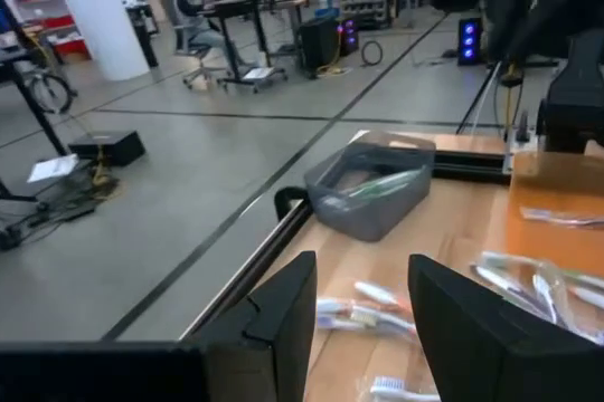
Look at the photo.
**Is the separation between the grey bin at (360, 207) and the tool tip below 30 inches?
Options: No | Yes**
Yes

